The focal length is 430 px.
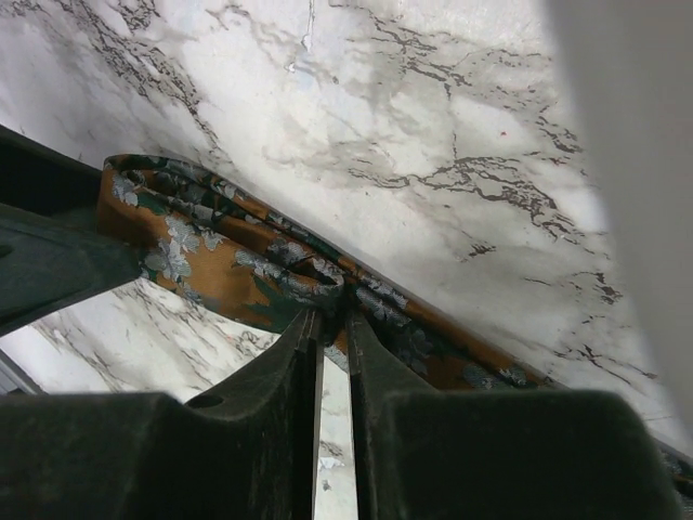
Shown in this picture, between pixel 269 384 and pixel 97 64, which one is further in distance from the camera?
pixel 97 64

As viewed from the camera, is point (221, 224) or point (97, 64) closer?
point (221, 224)

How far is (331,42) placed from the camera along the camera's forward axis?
0.416 feet

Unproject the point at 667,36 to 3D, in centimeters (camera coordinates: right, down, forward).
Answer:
(6.7, -4.8, 8.8)

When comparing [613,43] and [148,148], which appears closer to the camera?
[613,43]

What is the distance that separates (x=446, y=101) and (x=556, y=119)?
29 mm

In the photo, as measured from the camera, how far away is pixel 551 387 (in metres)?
0.127

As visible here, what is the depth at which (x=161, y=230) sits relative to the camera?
0.149 metres

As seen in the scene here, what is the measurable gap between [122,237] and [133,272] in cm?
2.1

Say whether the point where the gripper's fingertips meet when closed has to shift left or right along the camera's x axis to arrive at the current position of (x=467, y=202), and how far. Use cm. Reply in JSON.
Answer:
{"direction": "right", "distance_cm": 4.0}

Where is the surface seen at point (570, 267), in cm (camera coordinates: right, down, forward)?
(5.9, 0.1, 11.3)

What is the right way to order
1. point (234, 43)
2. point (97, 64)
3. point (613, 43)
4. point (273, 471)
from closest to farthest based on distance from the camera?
point (273, 471) < point (613, 43) < point (234, 43) < point (97, 64)

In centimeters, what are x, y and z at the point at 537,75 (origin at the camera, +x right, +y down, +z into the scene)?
(4.6, -4.6, 10.3)

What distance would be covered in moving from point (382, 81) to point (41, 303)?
128 millimetres

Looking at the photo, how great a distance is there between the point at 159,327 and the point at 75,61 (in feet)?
0.447

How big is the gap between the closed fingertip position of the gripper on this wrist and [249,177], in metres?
0.063

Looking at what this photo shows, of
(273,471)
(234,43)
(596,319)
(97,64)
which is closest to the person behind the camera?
(273,471)

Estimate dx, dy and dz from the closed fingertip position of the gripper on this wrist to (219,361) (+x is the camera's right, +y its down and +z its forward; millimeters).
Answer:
(-60, 30, 64)

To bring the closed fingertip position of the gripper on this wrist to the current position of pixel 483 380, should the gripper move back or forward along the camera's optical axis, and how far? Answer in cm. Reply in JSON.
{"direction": "back", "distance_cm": 2.1}

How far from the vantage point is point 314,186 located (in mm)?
147

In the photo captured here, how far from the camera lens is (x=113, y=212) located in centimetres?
15.6

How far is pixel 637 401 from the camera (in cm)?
11.5

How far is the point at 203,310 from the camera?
206 mm

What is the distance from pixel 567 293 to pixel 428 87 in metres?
0.068

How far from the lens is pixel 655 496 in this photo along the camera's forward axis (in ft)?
0.094

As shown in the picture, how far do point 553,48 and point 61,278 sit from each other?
0.511ft

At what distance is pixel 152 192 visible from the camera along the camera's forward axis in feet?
0.498
